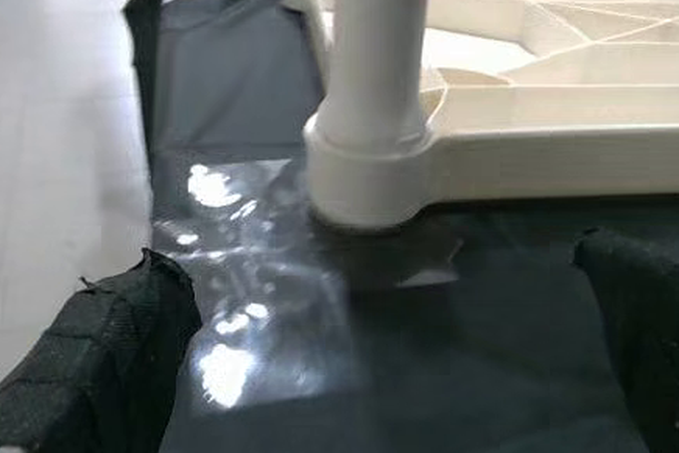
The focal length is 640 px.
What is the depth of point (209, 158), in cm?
31.3
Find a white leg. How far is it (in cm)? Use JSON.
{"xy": [369, 137], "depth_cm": 25.3}
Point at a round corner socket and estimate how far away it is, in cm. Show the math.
Pixel: (358, 192)
Edge pixels: (309, 170), (430, 189)
Size in pixels = sqrt((430 - 309)^2 + (189 - 170)^2) = 122 px
True size: about 5.3 cm
Distance from the camera = focal length * true size / size in pixels = 640 * 5.3 / 122 = 27.8 cm
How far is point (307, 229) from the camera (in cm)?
26.7
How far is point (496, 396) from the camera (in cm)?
19.8
